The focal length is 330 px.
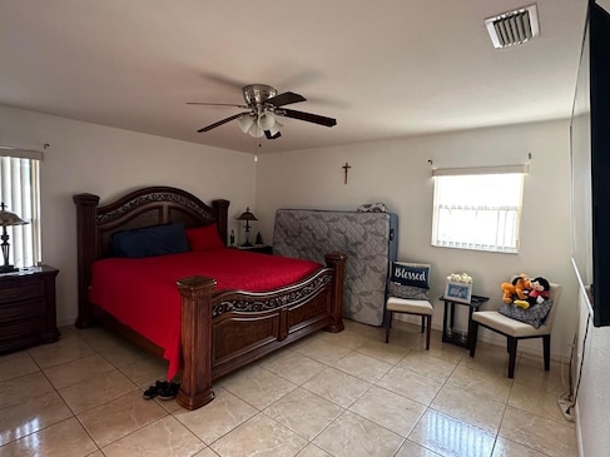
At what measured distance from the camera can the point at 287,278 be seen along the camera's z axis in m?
3.26

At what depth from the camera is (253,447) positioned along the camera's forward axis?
1966mm

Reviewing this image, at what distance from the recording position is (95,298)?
11.4ft

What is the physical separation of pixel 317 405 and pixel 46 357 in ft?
8.19

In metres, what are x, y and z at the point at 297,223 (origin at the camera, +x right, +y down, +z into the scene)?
(-0.12, -0.08, 4.80)

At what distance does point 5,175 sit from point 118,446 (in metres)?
2.90

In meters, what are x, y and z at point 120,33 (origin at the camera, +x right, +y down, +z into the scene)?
(-0.97, -1.03, 1.68)

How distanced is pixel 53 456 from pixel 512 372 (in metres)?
3.38

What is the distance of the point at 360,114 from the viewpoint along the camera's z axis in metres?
3.09

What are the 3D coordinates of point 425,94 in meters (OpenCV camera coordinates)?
(0.92, -1.03, 2.53)

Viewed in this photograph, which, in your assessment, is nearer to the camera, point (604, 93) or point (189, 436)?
point (604, 93)

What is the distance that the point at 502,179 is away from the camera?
3499 mm

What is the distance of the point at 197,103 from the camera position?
9.02ft

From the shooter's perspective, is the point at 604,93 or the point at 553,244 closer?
the point at 604,93

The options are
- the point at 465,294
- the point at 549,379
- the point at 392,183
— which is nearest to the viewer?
the point at 549,379

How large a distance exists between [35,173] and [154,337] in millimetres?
2313

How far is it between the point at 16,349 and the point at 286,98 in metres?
3.38

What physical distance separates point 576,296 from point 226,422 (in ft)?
10.8

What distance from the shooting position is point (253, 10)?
4.85 ft

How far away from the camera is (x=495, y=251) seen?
353 centimetres

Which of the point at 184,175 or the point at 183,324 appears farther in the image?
the point at 184,175

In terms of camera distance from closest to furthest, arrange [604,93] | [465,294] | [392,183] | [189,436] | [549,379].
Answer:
[604,93] → [189,436] → [549,379] → [465,294] → [392,183]

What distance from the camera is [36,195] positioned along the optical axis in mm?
3348
